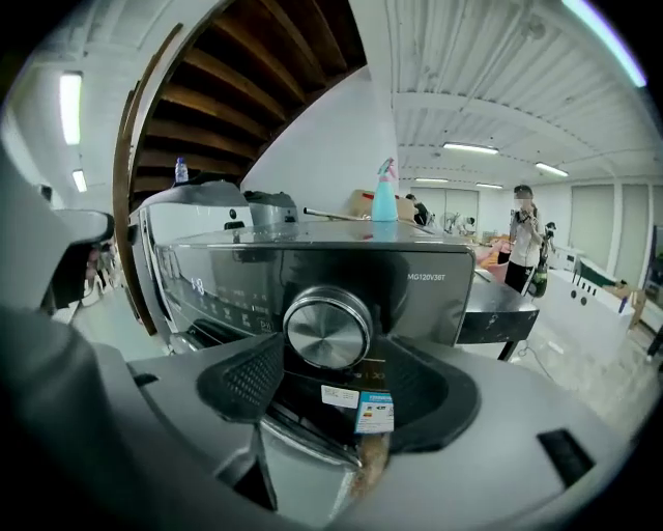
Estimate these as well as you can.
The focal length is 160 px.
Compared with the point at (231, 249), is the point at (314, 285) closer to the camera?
Yes
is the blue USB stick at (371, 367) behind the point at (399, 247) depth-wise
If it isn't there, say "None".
None
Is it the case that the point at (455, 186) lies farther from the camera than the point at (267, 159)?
Yes
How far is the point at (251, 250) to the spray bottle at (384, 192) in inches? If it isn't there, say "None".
Approx. 17.8 inches
